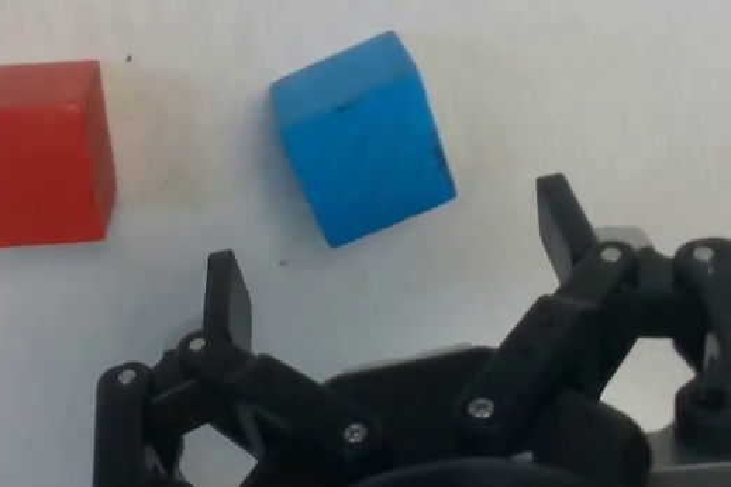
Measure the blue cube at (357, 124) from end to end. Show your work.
True size: about 6.5 cm
Edge pixels: (330, 58), (398, 221)
Size in pixels = sqrt((398 - 330)^2 + (221 - 58)^2) = 177 px
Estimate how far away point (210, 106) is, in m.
0.324
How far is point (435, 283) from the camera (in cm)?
37.5
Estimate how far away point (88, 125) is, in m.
0.281
